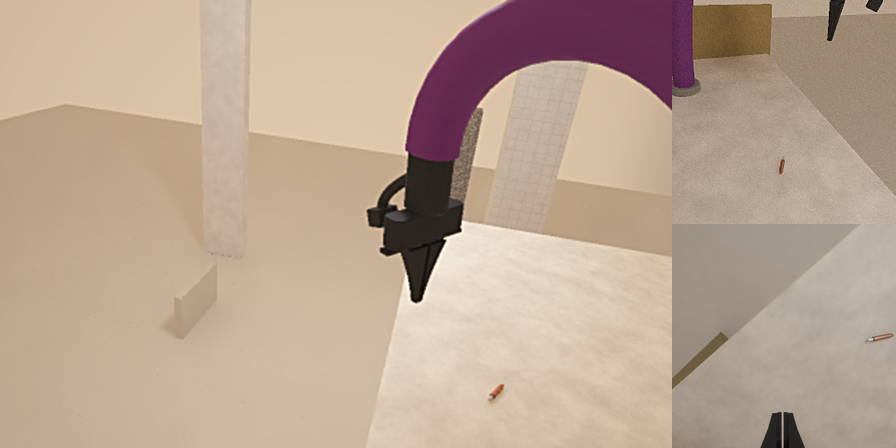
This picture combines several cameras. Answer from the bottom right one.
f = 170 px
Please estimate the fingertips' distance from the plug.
Around 28.5 cm

